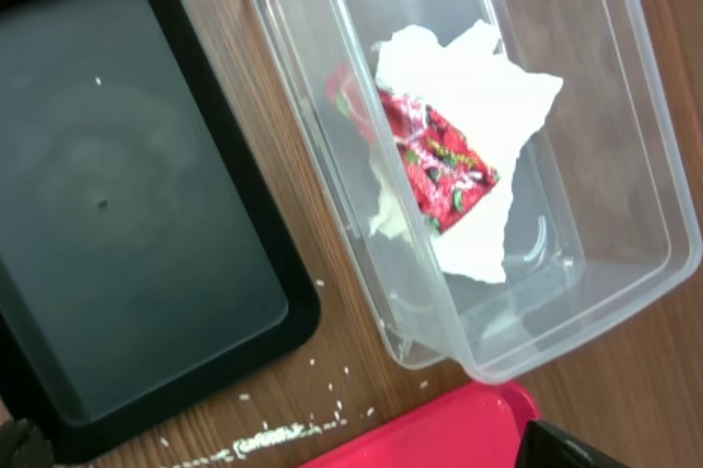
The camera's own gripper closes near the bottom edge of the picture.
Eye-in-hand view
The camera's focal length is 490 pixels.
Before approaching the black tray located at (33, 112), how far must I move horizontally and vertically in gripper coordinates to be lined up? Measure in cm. 15.3 left, 2.9 up
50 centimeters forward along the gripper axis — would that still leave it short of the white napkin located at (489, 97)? no
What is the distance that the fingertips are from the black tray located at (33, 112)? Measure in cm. 28.6
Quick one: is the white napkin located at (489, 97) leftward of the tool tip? no
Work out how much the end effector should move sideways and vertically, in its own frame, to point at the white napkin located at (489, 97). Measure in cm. 14.2 right, 3.3 up
